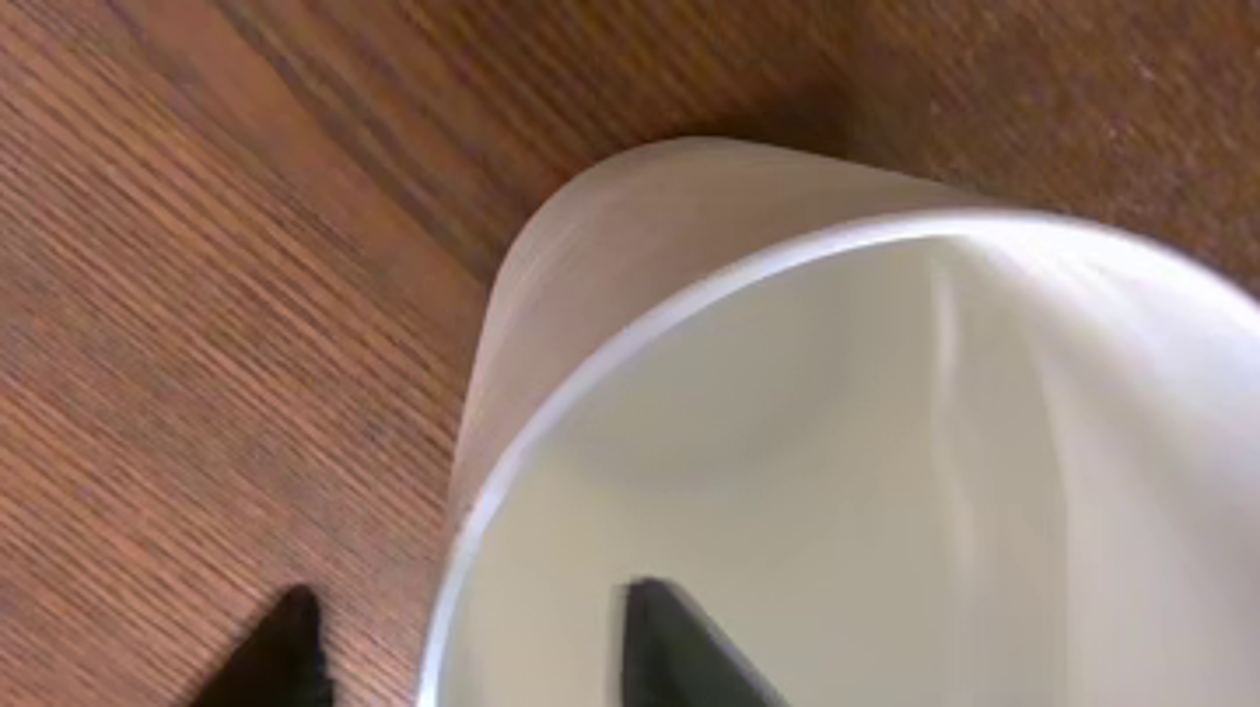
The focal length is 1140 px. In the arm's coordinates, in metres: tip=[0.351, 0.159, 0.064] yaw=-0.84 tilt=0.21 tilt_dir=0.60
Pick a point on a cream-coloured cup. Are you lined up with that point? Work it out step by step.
Cream-coloured cup: pixel (883, 348)
Going straight down, the gripper lands at: (468, 342)
Offset right in the image ~ 0.057 m
Offset up in the image ~ 0.004 m
Image right, in the arm's axes = (cos(yaw), sin(yaw)) = (cos(-0.84), sin(-0.84)) = (0.667, -0.745)
Image up, in the arm's axes = (-sin(yaw), cos(yaw)) = (0.745, 0.667)
Move = offset right * image right + offset up * image up = 0.057 * (0.667, -0.745) + 0.004 * (0.745, 0.667) = (0.041, -0.040) m
New position = tip + move = (0.351, 0.159) + (0.041, -0.040) = (0.392, 0.119) m
Distance to move = sqrt(0.041**2 + (-0.040)**2) = 0.057 m
Lined up (within 0.02 m)? 0.057 >= 0.02, so no
